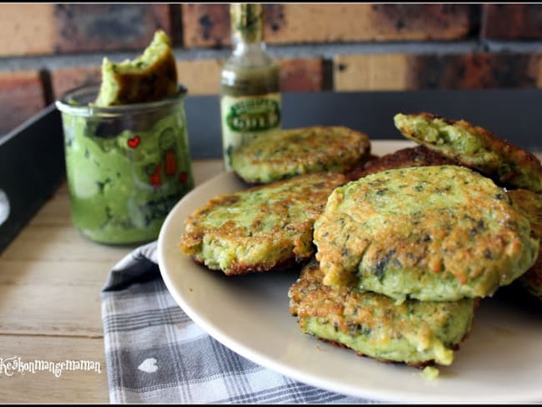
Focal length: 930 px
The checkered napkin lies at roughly 421 mm from the camera.
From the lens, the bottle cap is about 537 mm away.
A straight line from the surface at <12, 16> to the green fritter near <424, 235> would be 395 mm long.
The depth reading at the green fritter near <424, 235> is 372 mm.
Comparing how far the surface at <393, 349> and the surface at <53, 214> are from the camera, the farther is the surface at <53, 214>.
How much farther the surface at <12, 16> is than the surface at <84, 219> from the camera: 129 mm.
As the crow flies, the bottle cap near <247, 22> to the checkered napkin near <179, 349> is 209 mm.
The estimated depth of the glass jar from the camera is 502 mm.
